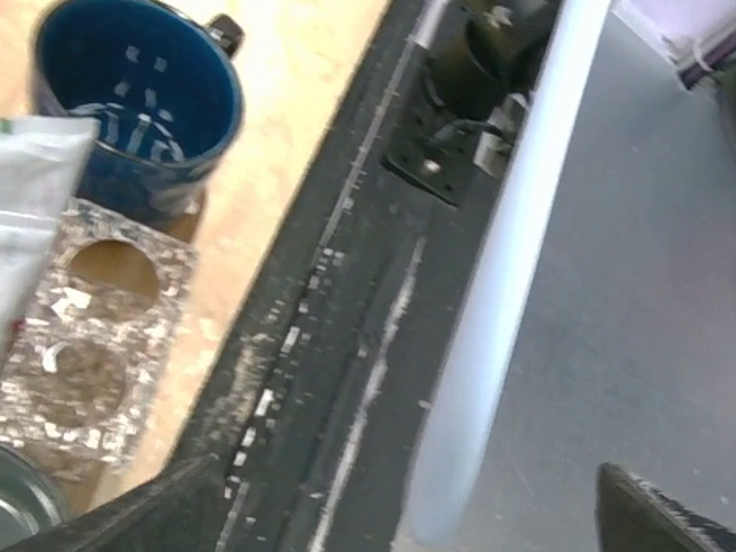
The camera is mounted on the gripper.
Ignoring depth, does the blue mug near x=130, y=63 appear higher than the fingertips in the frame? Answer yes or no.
Yes.
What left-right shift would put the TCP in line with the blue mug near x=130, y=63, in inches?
Left: 5.8 inches.
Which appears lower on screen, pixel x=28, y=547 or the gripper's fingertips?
Pixel x=28, y=547.
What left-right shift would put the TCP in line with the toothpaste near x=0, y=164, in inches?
Left: 4.8 inches.
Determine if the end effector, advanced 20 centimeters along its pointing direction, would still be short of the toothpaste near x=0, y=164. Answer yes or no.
No.
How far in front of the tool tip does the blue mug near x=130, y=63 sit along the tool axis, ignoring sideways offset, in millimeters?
254 millimeters.
